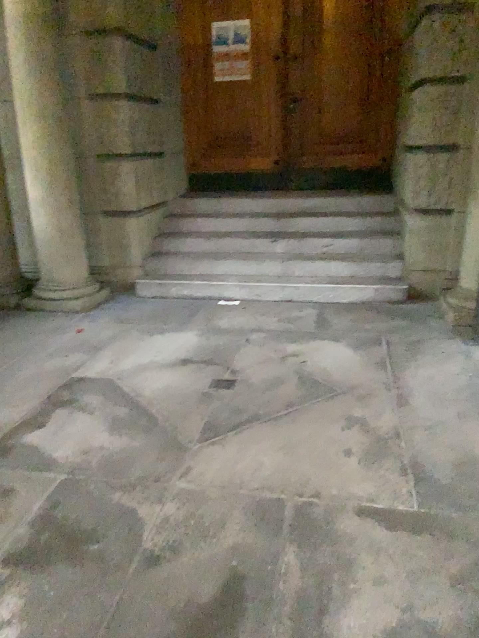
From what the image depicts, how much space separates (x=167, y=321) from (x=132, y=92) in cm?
214

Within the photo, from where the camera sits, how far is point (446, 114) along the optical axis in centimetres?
418

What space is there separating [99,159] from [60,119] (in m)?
0.48

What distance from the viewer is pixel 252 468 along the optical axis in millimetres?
2348

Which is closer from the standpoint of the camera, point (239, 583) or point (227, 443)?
point (239, 583)

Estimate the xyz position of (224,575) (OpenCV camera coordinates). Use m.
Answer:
(-0.05, 0.88, 1.76)

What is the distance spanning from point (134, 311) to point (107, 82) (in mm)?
2029

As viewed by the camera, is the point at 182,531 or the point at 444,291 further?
the point at 444,291

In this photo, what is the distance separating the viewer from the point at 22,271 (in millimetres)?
4867

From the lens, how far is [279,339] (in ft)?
12.7

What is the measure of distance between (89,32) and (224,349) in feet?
9.92

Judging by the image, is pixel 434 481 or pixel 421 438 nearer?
pixel 434 481

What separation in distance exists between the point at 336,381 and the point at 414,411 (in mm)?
517

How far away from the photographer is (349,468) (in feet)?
7.63

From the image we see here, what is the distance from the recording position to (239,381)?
3217mm

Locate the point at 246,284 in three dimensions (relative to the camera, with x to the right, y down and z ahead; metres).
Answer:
(0.08, -0.26, 4.90)

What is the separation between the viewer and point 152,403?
9.73 feet

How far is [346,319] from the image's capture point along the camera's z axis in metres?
4.25

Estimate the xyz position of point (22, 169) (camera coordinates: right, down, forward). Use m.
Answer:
(-1.77, -1.17, 4.35)

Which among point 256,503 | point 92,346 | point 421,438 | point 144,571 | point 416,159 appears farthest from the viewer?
point 416,159

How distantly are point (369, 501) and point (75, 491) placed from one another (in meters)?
1.21

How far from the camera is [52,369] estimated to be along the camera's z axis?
11.5ft

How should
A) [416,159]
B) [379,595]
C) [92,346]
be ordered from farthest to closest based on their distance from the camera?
[416,159] > [92,346] > [379,595]
